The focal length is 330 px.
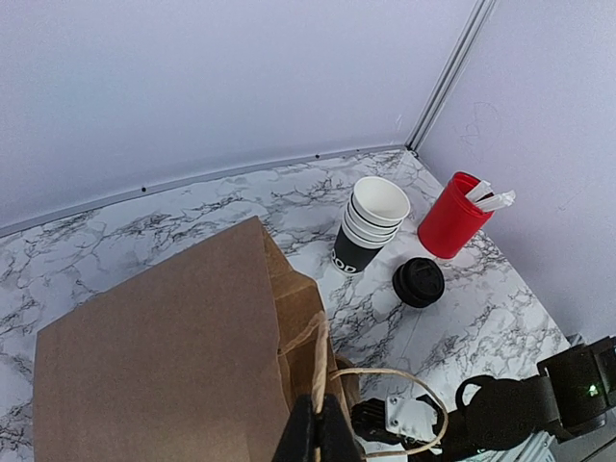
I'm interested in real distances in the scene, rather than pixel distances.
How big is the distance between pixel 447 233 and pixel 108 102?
652 mm

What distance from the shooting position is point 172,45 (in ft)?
1.337

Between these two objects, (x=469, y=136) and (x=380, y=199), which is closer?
(x=380, y=199)

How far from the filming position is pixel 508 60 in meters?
0.616

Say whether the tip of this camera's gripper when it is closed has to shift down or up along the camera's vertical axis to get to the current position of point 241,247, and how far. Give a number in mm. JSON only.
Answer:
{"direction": "up", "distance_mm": 47}

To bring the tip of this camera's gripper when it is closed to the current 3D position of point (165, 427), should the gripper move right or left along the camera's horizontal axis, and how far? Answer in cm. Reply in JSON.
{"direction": "left", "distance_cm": 8.8}

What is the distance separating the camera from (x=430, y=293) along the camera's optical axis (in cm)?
53.3

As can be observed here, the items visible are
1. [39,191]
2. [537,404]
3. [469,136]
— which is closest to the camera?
[537,404]

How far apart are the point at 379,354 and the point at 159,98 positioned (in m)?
0.547

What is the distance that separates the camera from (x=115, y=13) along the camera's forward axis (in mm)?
320

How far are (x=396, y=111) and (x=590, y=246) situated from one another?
601 mm

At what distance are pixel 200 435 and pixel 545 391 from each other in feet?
0.758

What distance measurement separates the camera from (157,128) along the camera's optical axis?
19.99 inches

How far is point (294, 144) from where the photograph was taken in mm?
720

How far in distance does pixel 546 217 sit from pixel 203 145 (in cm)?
79.6

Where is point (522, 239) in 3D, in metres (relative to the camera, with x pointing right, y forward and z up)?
(0.542, 0.728, -0.004)

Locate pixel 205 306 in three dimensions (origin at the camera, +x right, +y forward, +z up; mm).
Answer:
(-65, 185, -41)

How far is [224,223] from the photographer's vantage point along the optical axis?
0.565 meters

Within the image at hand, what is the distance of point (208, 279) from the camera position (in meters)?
0.195

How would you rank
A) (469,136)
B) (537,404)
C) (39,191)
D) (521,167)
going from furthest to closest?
(469,136) → (521,167) → (39,191) → (537,404)

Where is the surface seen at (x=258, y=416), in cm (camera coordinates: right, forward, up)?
(-2.7, 14.2, -8.8)

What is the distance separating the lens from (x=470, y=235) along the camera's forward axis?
0.593 m

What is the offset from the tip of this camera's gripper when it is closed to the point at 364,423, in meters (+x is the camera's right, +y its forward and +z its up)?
(0.043, 0.155, -0.107)

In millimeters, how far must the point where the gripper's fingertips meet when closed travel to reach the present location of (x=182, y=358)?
111

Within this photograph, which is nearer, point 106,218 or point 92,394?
point 92,394

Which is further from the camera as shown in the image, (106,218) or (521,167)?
(521,167)

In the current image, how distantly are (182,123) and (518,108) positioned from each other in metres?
0.750
